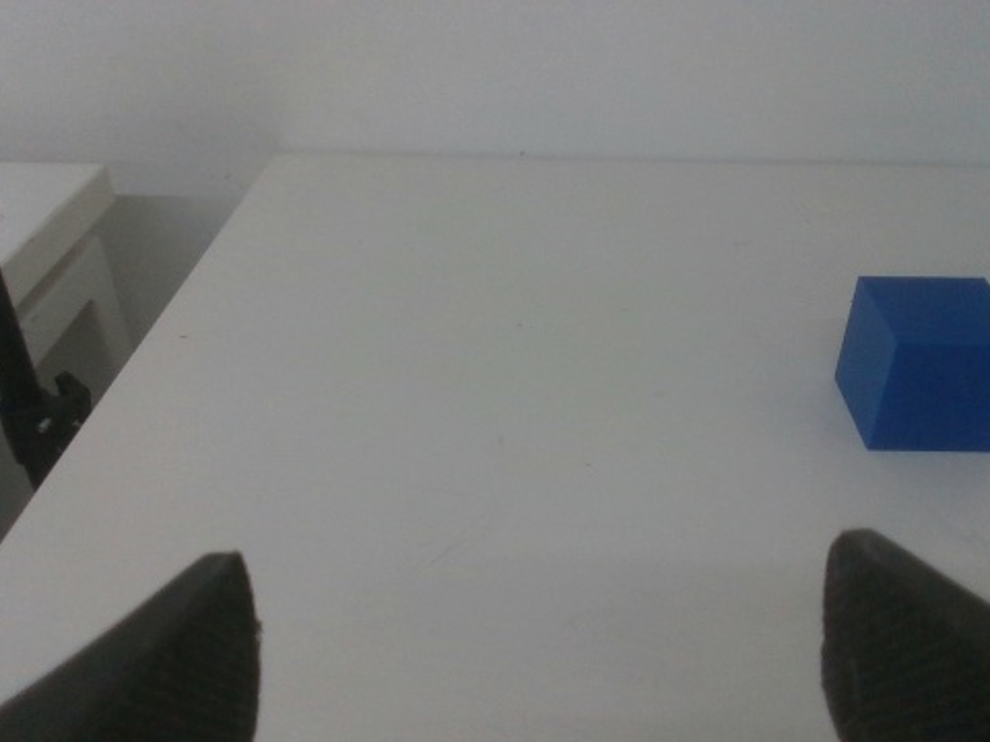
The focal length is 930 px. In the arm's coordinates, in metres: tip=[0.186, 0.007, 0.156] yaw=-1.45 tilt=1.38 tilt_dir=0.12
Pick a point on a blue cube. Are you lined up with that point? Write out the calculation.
Blue cube: at (937, 351)
Where the gripper would land if it went straight down: below the image
Offset right in the image ~ 0.146 m
Offset up in the image ~ 0.197 m
Image right, in the arm's axes = (cos(yaw), sin(yaw)) = (cos(-1.45), sin(-1.45)) = (0.121, -0.993)
Image up, in the arm's axes = (-sin(yaw), cos(yaw)) = (0.993, 0.121)
Move = offset right * image right + offset up * image up = 0.146 * (0.121, -0.993) + 0.197 * (0.993, 0.121) = (0.213, -0.121) m
Target = tip + move = (0.186, 0.007) + (0.213, -0.121) = (0.399, -0.114) m
Distance to move = sqrt(0.213**2 + (-0.121)**2) = 0.245 m
Lined up (within 0.02 m)? 0.245 >= 0.02, so no
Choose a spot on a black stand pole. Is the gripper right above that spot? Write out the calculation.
Black stand pole: at (44, 415)
Where the gripper would land if it went straight down: below the image
Offset right in the image ~ -0.236 m
Offset up in the image ~ 0.298 m
Image right, in the arm's axes = (cos(yaw), sin(yaw)) = (cos(-1.45), sin(-1.45)) = (0.121, -0.993)
Image up, in the arm's axes = (-sin(yaw), cos(yaw)) = (0.993, 0.121)
Move = offset right * image right + offset up * image up = -0.236 * (0.121, -0.993) + 0.298 * (0.993, 0.121) = (0.267, 0.270) m
Target = tip + move = (0.186, 0.007) + (0.267, 0.270) = (0.453, 0.277) m
Distance to move = sqrt(0.267**2 + 0.270**2) = 0.380 m
Lined up (within 0.02 m)? 0.380 >= 0.02, so no
